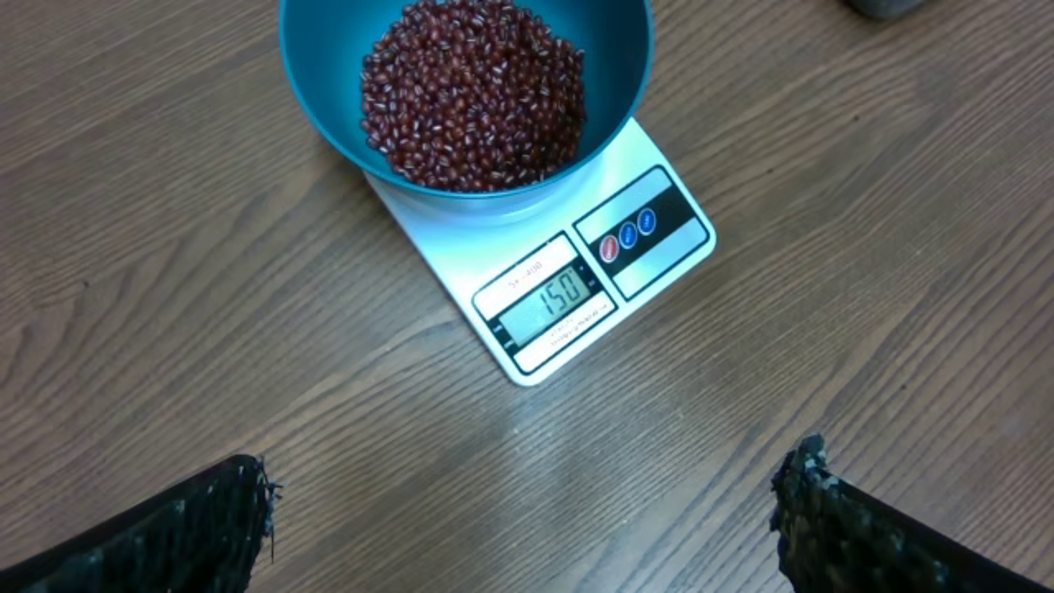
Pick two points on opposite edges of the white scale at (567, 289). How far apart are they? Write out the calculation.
Actual size ≈ 15.0 cm
Edges: (444, 285), (650, 139)
Size in the image = √((650 − 444)² + (285 − 139)²) = 252 px
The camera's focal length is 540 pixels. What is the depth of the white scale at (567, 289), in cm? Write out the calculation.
Distance = focal length × actual size ÷ size in the image = 540 × 15.0 ÷ 252 = 32.1 cm
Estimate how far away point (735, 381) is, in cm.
32.2
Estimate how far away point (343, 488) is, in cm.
29.4
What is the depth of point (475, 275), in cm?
29.9
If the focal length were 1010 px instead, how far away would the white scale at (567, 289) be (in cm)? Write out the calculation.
Distance = focal length × actual size ÷ size in the image = 1010 × 15.0 ÷ 252 = 60.1 cm
